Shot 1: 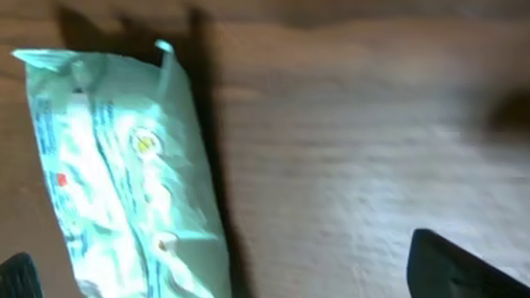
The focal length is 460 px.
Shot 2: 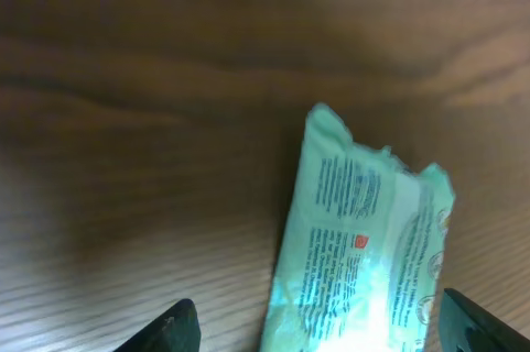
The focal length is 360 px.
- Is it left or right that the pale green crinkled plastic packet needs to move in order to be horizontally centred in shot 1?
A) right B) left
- A
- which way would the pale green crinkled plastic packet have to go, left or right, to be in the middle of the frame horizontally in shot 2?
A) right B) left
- B
